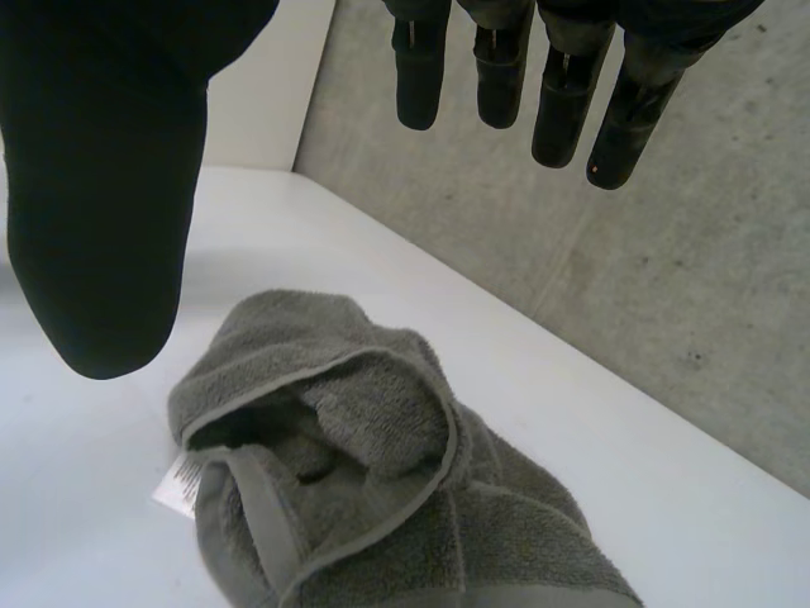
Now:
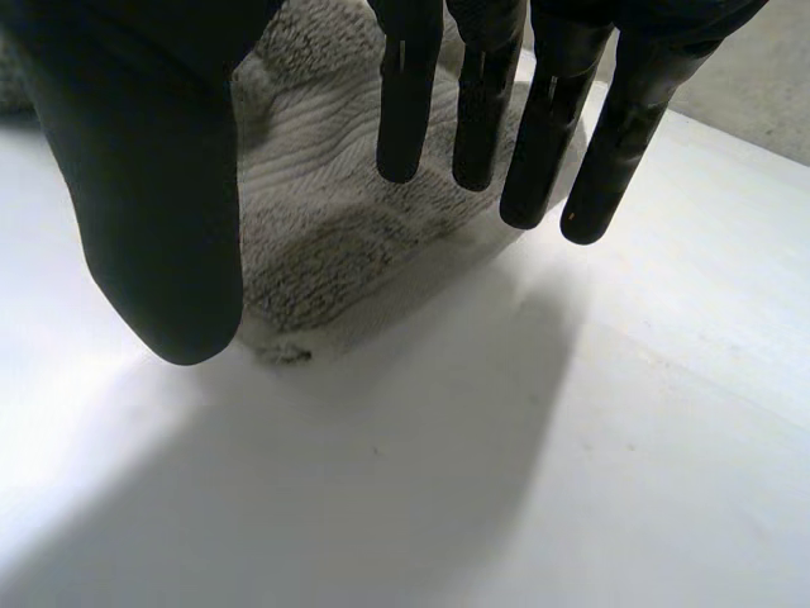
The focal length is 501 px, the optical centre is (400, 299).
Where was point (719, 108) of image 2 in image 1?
[776, 457]
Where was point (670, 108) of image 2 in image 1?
[724, 443]
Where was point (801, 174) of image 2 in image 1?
out of view
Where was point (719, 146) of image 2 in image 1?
[772, 507]
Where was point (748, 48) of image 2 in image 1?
[804, 412]
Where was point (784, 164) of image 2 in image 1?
out of view
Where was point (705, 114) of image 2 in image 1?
[761, 458]
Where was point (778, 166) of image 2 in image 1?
out of view
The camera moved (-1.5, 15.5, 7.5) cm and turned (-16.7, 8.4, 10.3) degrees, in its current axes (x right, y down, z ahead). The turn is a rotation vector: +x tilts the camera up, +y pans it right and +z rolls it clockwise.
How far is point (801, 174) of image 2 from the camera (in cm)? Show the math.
In image 1: out of view, so can't triangulate
Estimated depth ≈ 54.1 cm
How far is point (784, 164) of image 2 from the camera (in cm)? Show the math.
In image 1: out of view, so can't triangulate
Estimated depth ≈ 55.1 cm
